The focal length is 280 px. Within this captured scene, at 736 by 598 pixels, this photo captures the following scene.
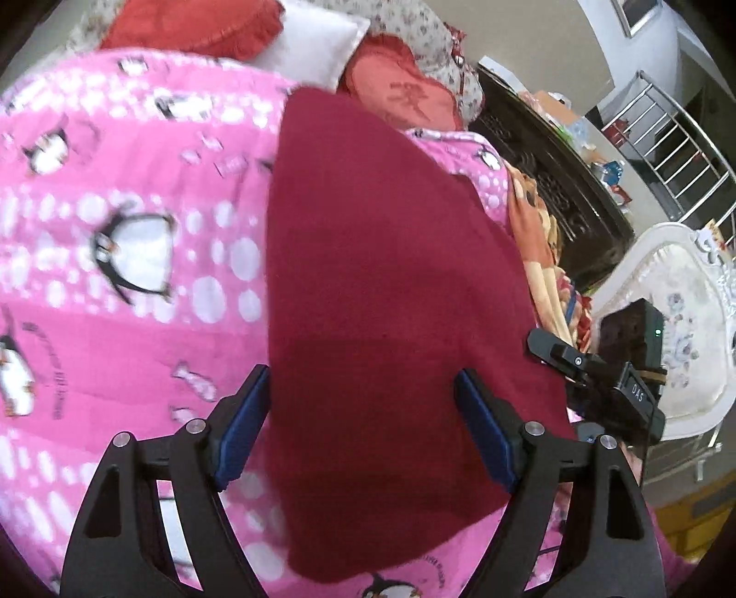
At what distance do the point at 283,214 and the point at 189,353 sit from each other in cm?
8.1

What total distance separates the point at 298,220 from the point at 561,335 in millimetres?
395

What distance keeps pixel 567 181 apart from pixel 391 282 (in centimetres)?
102.5

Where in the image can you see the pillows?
(322, 51)

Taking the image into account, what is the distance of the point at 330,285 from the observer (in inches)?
4.83

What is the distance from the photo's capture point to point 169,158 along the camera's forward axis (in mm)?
116

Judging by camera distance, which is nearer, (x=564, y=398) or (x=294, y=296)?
(x=294, y=296)

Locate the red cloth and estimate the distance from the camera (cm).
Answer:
[391,285], 12.8 cm

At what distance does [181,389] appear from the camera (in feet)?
0.344

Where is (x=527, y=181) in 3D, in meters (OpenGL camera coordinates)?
(0.295, 0.217, -0.417)

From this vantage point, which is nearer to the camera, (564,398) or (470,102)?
(564,398)

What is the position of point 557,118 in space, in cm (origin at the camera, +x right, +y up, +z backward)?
(96.9, 91.6, -94.9)

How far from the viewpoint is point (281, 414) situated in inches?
4.34

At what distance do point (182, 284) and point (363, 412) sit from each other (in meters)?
0.100

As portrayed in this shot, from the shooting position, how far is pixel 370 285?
12.5cm

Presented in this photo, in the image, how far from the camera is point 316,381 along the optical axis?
0.113m

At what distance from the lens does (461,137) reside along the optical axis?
0.413 meters

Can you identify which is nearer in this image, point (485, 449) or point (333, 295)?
point (485, 449)

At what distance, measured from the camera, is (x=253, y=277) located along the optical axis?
0.131 m
